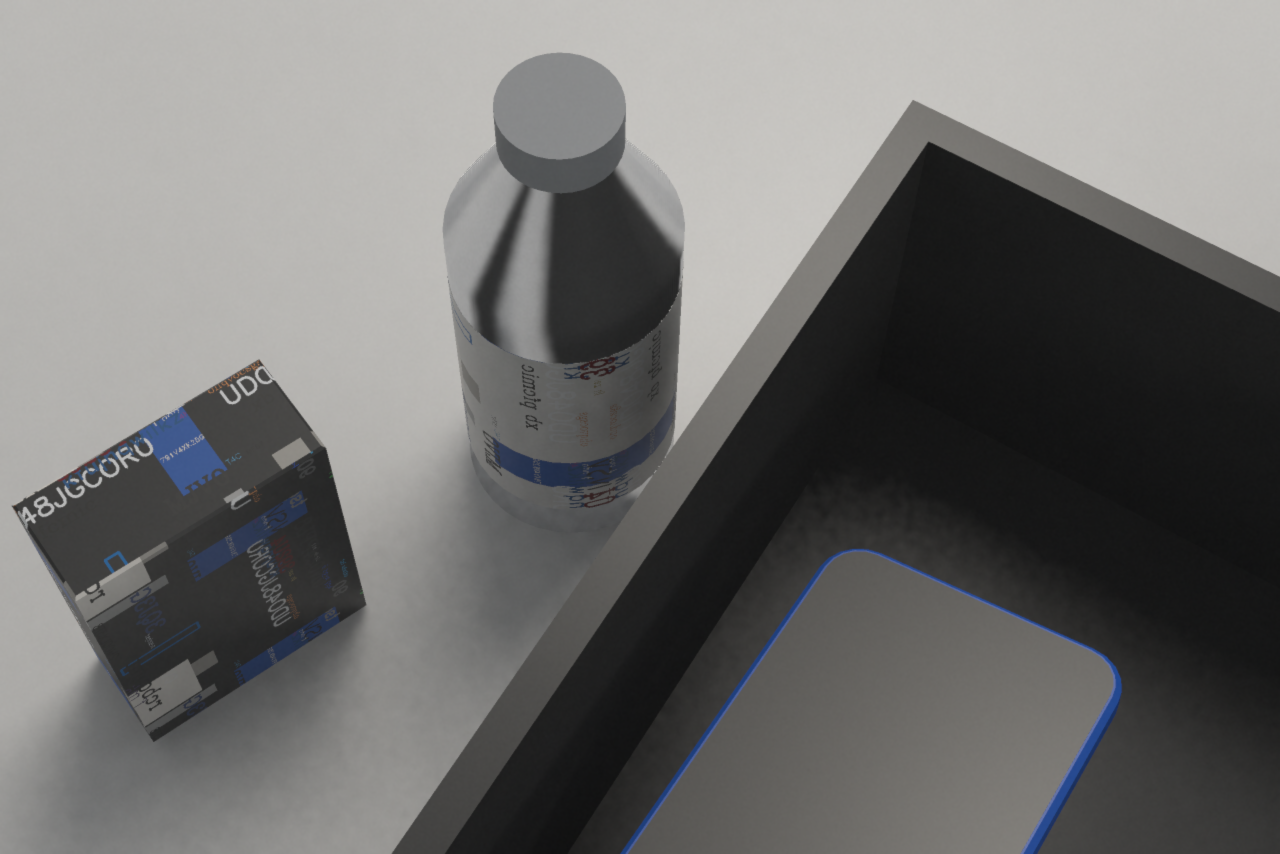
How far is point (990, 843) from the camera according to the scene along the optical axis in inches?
17.83

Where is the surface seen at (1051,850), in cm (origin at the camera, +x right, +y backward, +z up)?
(10.8, -55.0, -11.2)

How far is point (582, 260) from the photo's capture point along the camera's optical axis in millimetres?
489

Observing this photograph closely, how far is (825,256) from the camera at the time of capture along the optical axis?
499mm

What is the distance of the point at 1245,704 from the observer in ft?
1.87

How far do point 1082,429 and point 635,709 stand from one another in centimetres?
15.0

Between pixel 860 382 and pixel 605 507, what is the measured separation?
0.268ft

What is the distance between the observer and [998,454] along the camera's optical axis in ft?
1.99

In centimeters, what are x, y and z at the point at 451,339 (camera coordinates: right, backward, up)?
(-5.7, -62.7, 2.6)

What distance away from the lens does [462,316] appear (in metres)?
0.52

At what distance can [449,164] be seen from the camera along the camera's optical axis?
65.8 cm

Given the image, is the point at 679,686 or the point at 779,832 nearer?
the point at 779,832

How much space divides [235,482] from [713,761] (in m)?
0.13

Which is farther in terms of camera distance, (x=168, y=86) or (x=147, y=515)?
(x=168, y=86)

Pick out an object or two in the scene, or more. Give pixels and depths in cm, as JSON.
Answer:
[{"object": "bottle", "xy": [565, 299], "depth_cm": 49.5}]

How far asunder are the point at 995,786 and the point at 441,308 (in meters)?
0.25

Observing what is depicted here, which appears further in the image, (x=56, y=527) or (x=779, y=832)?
(x=56, y=527)

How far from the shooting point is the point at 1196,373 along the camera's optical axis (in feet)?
1.74
